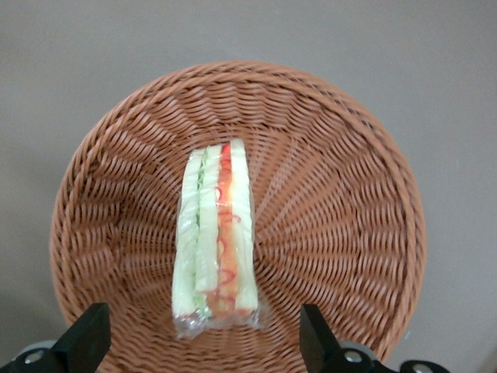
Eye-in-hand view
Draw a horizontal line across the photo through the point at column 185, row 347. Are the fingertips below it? No
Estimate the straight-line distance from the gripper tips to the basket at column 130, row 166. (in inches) ~6.3 in
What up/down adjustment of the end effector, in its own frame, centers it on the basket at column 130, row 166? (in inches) Up 2.6 in
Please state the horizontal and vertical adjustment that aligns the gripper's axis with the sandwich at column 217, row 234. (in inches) Right 0.1 in, then up 1.0 in
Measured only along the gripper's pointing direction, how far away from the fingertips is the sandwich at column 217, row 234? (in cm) ~4.8 cm
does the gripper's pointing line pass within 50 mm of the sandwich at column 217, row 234 Yes
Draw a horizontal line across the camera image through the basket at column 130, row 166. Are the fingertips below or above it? Below
